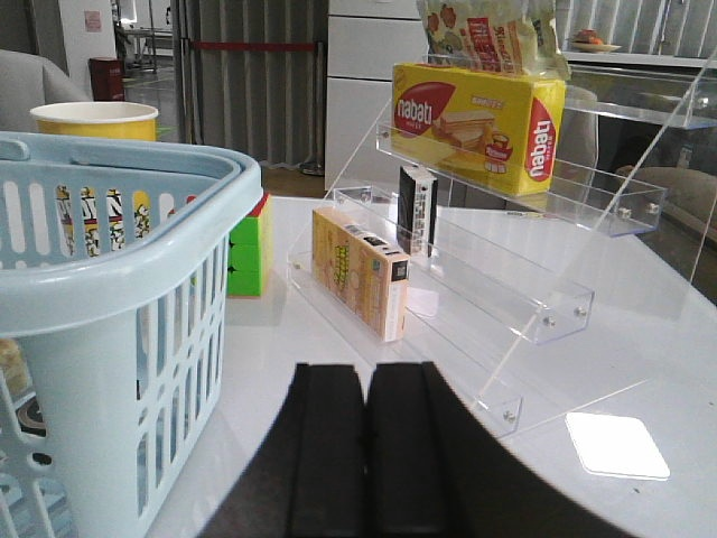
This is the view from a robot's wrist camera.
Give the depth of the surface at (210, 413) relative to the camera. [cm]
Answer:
It's 39.1 centimeters away.
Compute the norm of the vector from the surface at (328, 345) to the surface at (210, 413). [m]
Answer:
Looks like 0.141 meters.
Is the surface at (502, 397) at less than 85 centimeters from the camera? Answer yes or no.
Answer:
Yes.
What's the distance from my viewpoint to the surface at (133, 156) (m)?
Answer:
Somewhere near 0.385 meters.
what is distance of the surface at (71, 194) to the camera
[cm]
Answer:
About 39.6 centimeters from the camera.
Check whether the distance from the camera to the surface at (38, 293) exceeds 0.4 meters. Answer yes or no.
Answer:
No.
